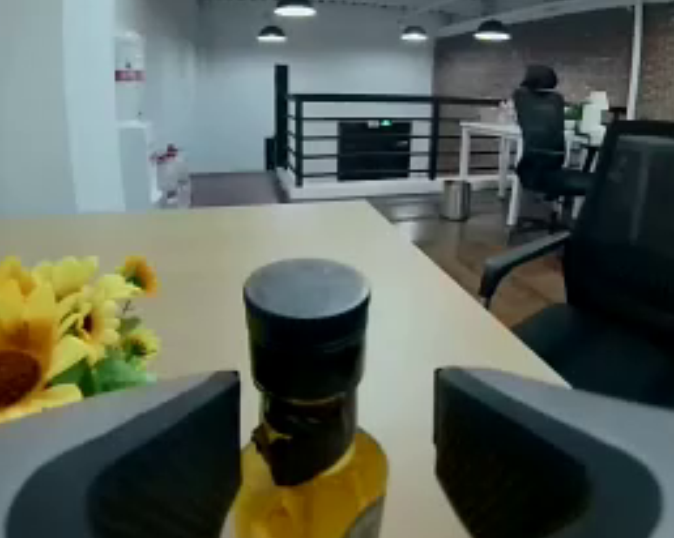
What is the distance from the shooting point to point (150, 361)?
1.247 ft

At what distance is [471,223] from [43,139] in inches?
119.15

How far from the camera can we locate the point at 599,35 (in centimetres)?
406.2

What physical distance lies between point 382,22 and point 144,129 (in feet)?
14.524

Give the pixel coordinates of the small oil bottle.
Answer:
(314, 497)

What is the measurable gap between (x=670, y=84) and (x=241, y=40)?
5625mm

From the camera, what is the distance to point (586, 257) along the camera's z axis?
3.273ft

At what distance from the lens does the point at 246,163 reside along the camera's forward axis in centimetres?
536.1

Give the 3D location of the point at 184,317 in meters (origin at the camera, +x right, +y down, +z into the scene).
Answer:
(-0.179, 0.062, 0.457)

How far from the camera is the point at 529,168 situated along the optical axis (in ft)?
8.713

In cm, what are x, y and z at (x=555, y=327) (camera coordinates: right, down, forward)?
(56.1, 17.1, 98.2)

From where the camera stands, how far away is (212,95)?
4986 millimetres

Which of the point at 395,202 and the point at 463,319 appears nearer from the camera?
the point at 463,319

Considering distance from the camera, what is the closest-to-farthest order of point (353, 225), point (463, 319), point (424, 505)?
point (424, 505) → point (463, 319) → point (353, 225)

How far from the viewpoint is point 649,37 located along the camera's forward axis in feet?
11.642

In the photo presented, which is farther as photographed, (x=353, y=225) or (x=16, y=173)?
(x=16, y=173)

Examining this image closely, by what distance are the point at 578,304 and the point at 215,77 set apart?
5.302 m

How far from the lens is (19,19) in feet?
2.439
